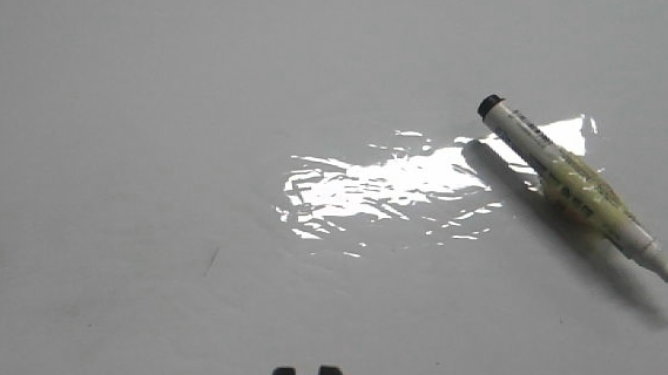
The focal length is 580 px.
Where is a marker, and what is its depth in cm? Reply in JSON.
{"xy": [572, 185], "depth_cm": 27.2}
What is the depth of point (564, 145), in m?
0.305
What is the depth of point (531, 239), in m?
0.284
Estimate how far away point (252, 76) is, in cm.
33.3
